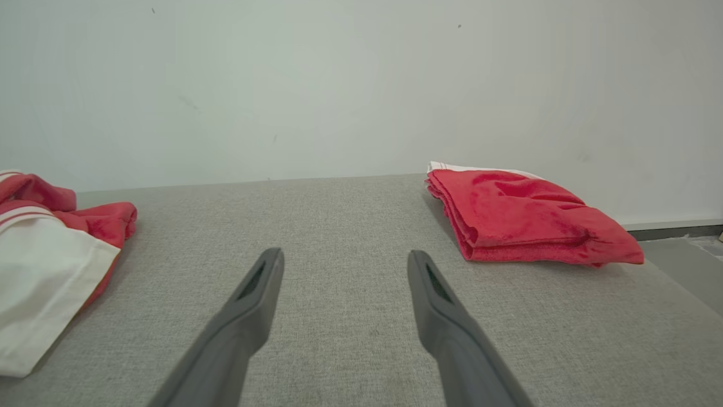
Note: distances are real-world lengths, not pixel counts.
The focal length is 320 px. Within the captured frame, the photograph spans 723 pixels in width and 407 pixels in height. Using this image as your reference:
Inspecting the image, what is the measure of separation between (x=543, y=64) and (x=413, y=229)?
23.34 inches

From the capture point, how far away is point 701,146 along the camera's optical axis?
0.83m

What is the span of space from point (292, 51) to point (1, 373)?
0.60 metres

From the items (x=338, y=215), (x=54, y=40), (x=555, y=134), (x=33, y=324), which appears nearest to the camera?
(x=33, y=324)

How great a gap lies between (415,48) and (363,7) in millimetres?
128

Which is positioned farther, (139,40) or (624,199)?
(624,199)

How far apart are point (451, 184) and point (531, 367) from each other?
176mm

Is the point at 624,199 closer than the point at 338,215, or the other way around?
the point at 338,215

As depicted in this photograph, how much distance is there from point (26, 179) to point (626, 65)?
1.02 metres

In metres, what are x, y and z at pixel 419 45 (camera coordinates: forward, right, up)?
(0.638, 0.115, 0.313)

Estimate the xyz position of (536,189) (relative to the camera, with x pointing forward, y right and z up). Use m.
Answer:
(0.343, 0.186, 0.014)

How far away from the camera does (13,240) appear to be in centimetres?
19.7

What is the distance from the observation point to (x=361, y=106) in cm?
67.8

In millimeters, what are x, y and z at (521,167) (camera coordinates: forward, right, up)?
(794, 392, 88)

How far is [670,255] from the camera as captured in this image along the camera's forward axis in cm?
97.1

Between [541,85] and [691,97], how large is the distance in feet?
1.33

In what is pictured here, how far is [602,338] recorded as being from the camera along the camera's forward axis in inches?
8.53

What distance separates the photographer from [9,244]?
0.20 m

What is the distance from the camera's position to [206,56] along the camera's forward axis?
1.965 ft

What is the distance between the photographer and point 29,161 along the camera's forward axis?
64.2 centimetres

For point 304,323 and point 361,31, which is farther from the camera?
point 361,31

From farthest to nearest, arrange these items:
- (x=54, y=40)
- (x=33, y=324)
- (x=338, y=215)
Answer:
(x=54, y=40) → (x=338, y=215) → (x=33, y=324)

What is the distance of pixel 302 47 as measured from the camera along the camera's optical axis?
613mm
